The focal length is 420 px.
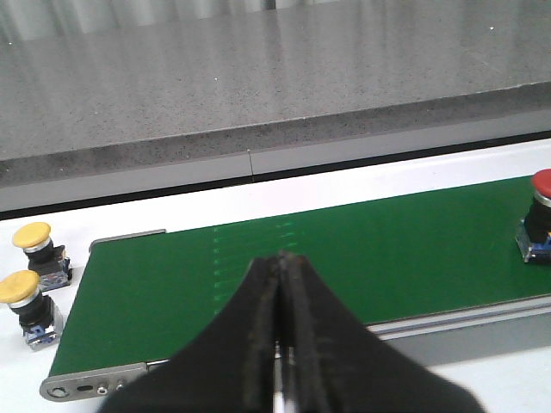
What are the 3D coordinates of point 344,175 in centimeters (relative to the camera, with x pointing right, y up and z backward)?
(9.9, 1.6, -61.0)

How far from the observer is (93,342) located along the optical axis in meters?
0.338

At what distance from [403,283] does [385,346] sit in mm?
305

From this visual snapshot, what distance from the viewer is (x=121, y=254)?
42.0 cm

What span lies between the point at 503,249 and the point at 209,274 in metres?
0.262

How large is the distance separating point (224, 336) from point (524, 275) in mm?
352

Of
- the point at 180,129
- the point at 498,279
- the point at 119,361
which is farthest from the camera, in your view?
the point at 180,129

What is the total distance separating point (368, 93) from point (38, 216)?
0.502 meters

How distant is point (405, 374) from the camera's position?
0.060 metres

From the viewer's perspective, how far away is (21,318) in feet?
1.306

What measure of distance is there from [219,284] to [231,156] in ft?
0.835

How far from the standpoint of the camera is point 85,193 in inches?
23.72

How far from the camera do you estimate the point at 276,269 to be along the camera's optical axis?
106 mm

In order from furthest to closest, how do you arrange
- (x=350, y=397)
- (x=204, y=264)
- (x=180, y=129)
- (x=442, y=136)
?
(x=442, y=136) → (x=180, y=129) → (x=204, y=264) → (x=350, y=397)

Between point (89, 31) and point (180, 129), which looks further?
point (89, 31)

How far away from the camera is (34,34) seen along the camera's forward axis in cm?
104.6

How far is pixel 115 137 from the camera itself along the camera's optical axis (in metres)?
0.572

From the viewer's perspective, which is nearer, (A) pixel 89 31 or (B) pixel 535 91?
(B) pixel 535 91

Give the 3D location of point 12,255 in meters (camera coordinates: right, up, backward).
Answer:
(-0.334, -0.086, -0.540)

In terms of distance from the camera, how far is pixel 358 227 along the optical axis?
1.370 ft

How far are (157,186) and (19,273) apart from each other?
23.5 centimetres

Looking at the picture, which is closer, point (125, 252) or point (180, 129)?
point (125, 252)

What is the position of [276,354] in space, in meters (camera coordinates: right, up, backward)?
(0.000, -0.041, -0.104)
